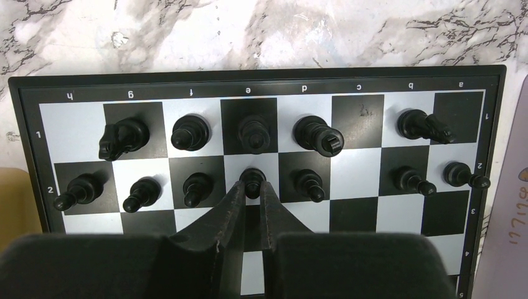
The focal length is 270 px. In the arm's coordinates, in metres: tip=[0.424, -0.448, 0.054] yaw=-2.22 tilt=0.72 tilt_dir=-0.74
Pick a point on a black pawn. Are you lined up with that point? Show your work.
Black pawn: pixel (146, 189)
Spot straight below the gripper: (252, 181)
Gap right in the image: about -0.060 m
Gap up in the image: about -0.002 m
Image right, in the arm's axes = (cos(yaw), sin(yaw)) = (cos(-2.22), sin(-2.22)) = (-0.605, -0.797)
Image up, in the arm's axes = (-sin(yaw), cos(yaw)) = (0.797, -0.605)
Move = gap right * image right + gap up * image up = -0.060 * (-0.605, -0.797) + (-0.002) * (0.797, -0.605) = (0.035, 0.049) m
New position = tip + move = (0.424, -0.448) + (0.035, 0.049) = (0.459, -0.399) m
Length of the move = sqrt(0.035^2 + 0.049^2) = 0.060 m
Lined up (within 0.02 m)? 0.060 >= 0.02, so no
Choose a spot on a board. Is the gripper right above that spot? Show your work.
Board: pixel (66, 105)
Spot straight below the gripper: (252, 181)
Gap right in the image: about -0.100 m
Gap up in the image: about 0.044 m
Image right, in the arm's axes = (cos(yaw), sin(yaw)) = (cos(-2.22), sin(-2.22)) = (-0.605, -0.797)
Image up, in the arm's axes = (-sin(yaw), cos(yaw)) = (0.797, -0.605)
Move = gap right * image right + gap up * image up = -0.100 * (-0.605, -0.797) + 0.044 * (0.797, -0.605) = (0.096, 0.053) m
New position = tip + move = (0.424, -0.448) + (0.096, 0.053) = (0.520, -0.395) m
Length of the move = sqrt(0.096^2 + 0.053^2) = 0.110 m
Lined up (within 0.02 m)? 0.110 >= 0.02, so no
